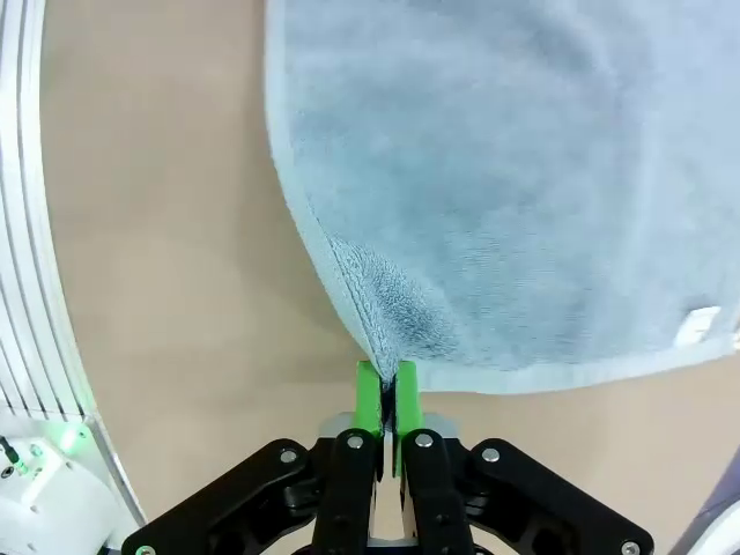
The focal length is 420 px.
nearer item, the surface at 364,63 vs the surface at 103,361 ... The surface at 364,63.
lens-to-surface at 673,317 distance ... 22 cm.
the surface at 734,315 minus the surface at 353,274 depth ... 7 cm.
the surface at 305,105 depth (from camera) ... 16 cm.
